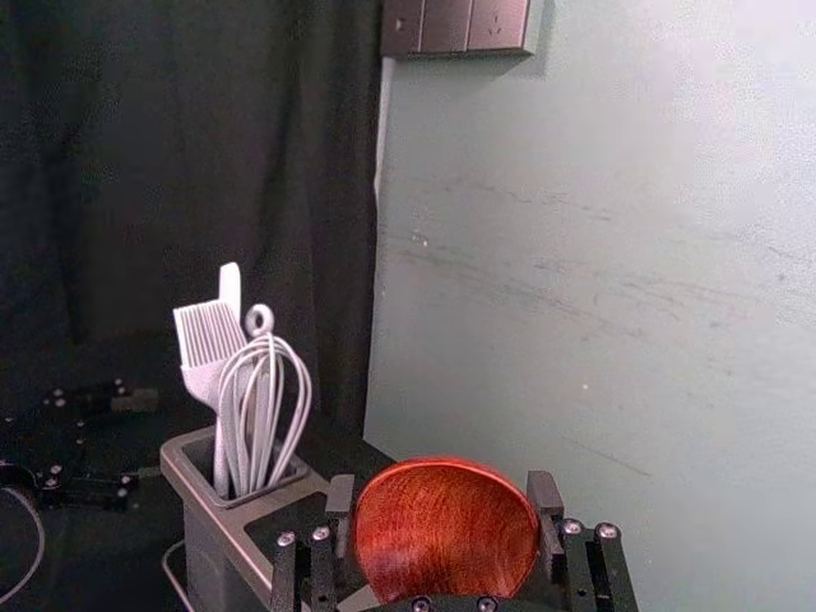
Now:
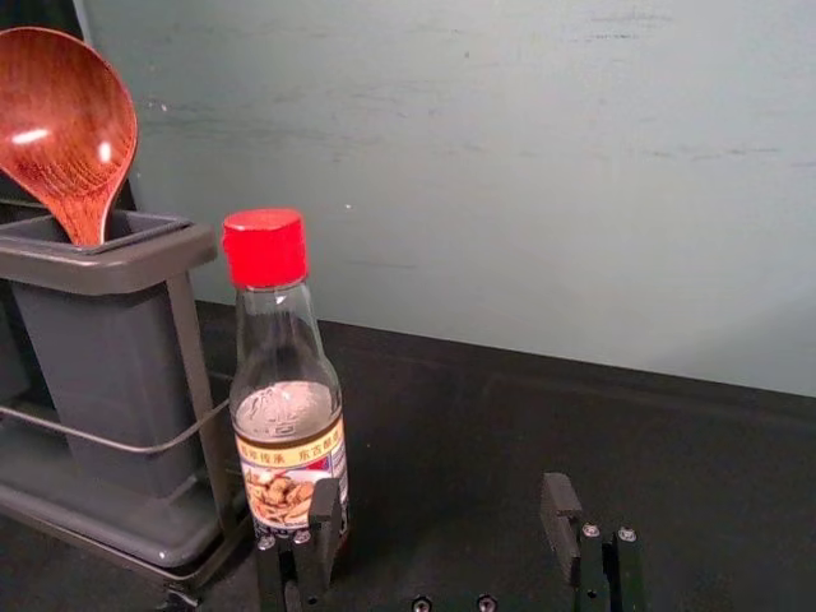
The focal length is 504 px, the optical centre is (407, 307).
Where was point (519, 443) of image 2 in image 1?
out of view
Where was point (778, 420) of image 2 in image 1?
out of view
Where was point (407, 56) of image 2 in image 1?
[701, 261]
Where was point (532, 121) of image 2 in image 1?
out of view
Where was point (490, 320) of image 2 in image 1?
[731, 569]
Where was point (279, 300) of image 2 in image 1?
out of view
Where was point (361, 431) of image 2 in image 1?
out of view
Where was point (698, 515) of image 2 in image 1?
out of view
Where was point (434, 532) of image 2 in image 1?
out of view
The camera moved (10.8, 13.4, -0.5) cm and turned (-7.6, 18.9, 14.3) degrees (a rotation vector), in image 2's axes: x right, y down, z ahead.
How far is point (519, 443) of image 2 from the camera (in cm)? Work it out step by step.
In image 1: out of view, so can't triangulate
Depth ≈ 33.5 cm
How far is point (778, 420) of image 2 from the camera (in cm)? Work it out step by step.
In image 1: out of view, so can't triangulate
Depth ≈ 35.3 cm
